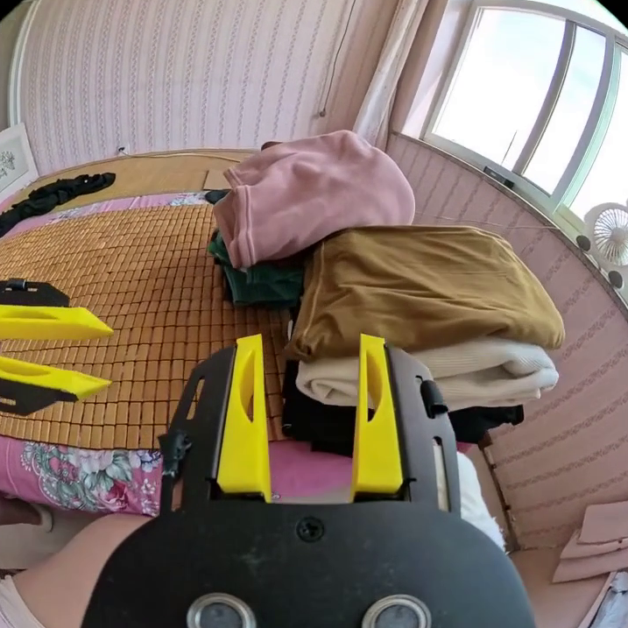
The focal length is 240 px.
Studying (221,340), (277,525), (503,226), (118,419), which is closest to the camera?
(277,525)

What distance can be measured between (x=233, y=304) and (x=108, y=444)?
0.440 m

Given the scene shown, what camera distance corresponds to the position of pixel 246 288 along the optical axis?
1.888ft

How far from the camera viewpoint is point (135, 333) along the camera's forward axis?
0.493 meters

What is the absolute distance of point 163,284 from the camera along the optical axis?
0.620 m

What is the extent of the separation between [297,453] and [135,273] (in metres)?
0.682

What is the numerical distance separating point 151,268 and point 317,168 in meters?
0.576

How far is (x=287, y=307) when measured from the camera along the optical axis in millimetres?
637

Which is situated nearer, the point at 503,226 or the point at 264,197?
the point at 264,197

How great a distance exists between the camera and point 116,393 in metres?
0.388

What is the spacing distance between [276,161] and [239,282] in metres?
0.286

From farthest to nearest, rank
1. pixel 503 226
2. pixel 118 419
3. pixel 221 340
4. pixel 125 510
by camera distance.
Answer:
pixel 503 226 > pixel 221 340 > pixel 118 419 > pixel 125 510

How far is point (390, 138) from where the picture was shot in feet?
4.164

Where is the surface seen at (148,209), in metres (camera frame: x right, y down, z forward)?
(-0.735, -0.485, 0.905)

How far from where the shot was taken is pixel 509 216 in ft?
2.575

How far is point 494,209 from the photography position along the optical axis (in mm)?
841

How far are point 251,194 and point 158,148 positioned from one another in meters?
1.668

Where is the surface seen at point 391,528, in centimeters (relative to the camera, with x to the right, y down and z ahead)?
(1.8, 4.6, 3.9)

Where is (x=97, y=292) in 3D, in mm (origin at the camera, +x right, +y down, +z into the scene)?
(-626, -77, 546)

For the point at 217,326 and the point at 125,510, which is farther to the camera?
the point at 217,326

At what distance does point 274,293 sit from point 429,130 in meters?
1.378

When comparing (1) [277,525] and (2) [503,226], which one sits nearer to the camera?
(1) [277,525]

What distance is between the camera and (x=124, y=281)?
1.962 ft
